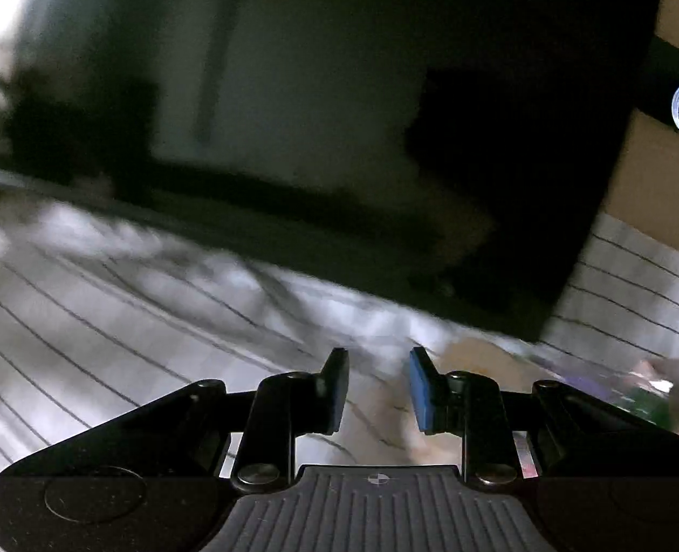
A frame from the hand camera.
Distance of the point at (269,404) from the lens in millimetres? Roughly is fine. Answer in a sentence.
I'd say 85mm.

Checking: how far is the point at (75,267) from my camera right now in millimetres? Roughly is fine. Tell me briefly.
Somewhere near 334mm.

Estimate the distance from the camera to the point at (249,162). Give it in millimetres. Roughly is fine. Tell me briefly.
Close to 305mm.

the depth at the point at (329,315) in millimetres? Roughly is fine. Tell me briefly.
Close to 417mm.

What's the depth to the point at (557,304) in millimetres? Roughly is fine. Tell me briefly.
Approximately 300mm.

